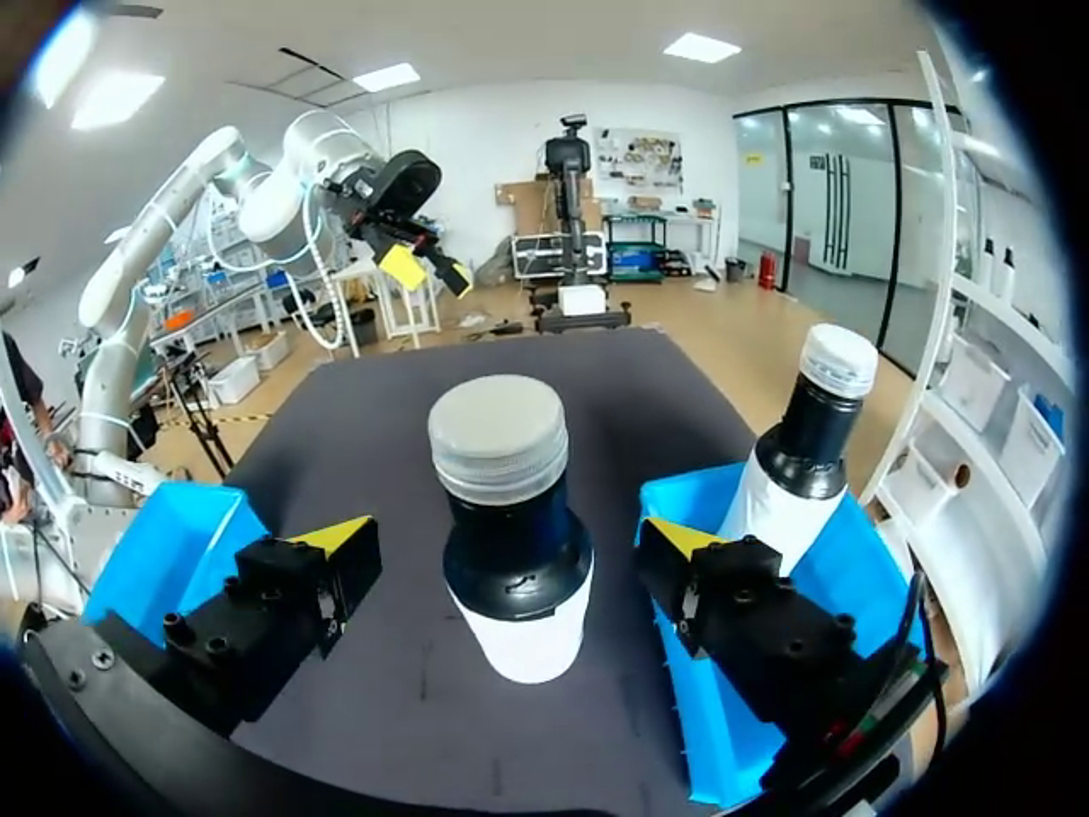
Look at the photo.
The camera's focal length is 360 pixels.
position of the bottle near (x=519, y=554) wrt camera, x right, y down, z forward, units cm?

(-0.2, 5.0, 10.8)

